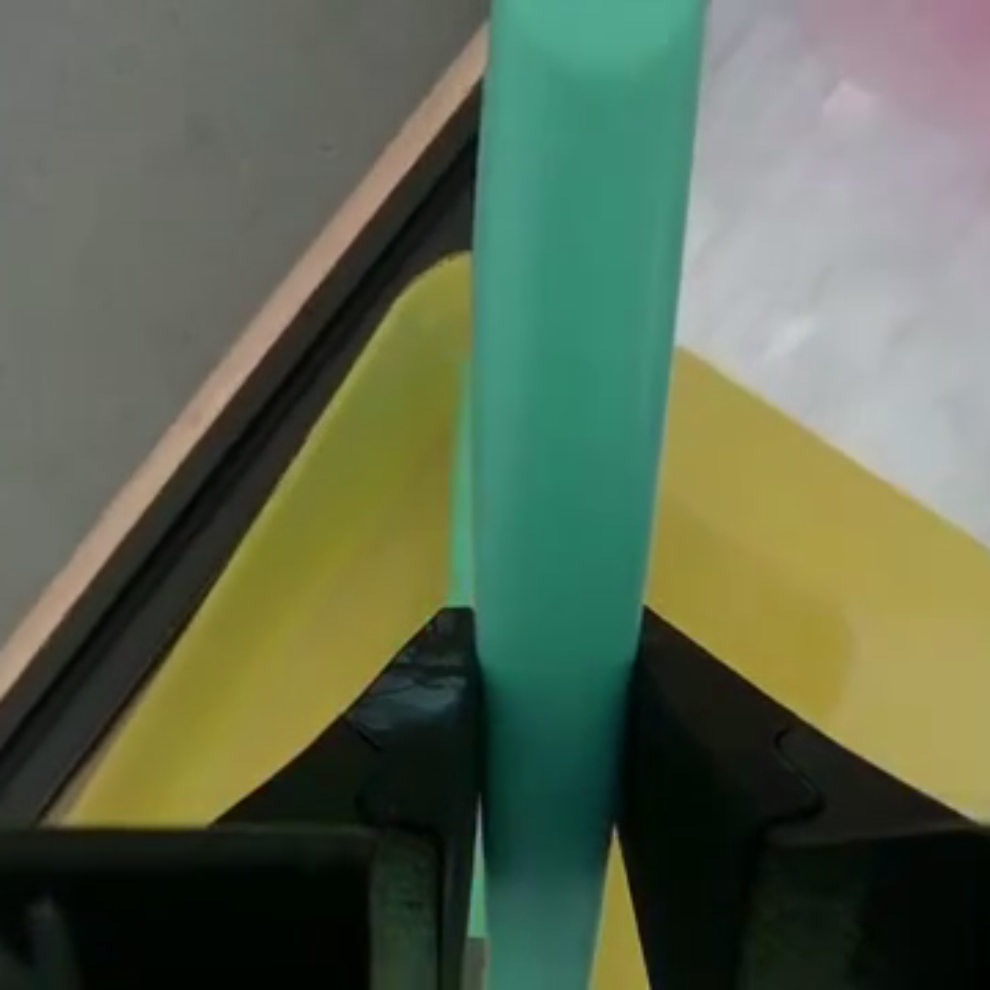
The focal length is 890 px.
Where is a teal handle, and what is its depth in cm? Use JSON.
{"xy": [592, 78], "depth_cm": 7.1}
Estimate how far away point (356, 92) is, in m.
1.055
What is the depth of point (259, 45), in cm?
105.8
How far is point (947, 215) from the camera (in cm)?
20.0
